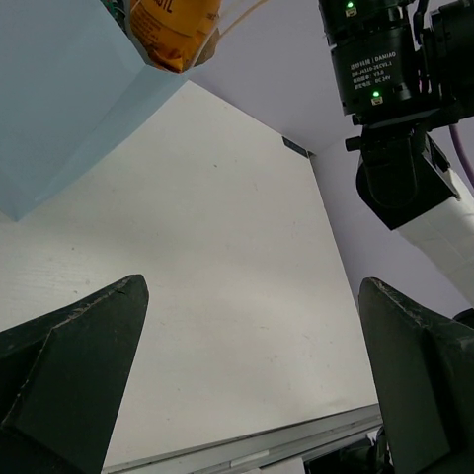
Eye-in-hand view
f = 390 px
### Is the target, the pale blue bag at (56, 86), left or right of where the fingers are? Tell me briefly.
Confirmed: left.

### After a 10 centimeters push forward along its pointing axis, is the end effector still shy of the pale blue bag? Yes or no?
yes

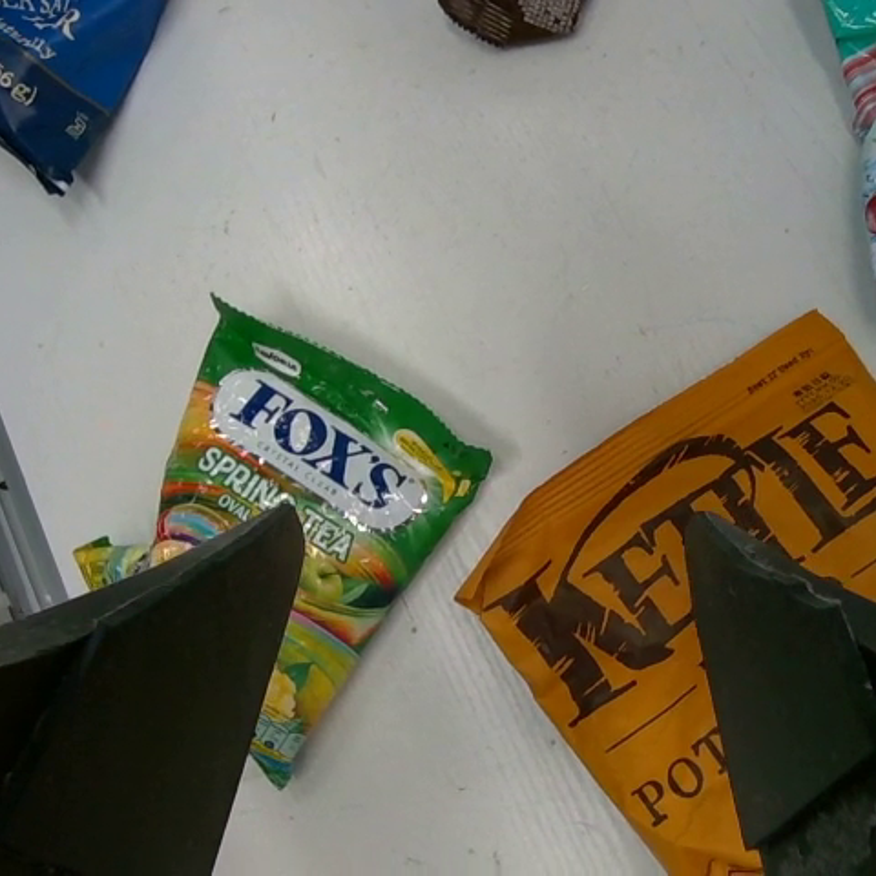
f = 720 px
### Is the target, the orange bag at (791, 446), left or right of where the fingers are? Tell me briefly.
Confirmed: right.

### After a 20 centimeters push forward along its pointing axis, is the end effector still shy of the blue crisp bag at (37, 72)? Yes or no?
yes

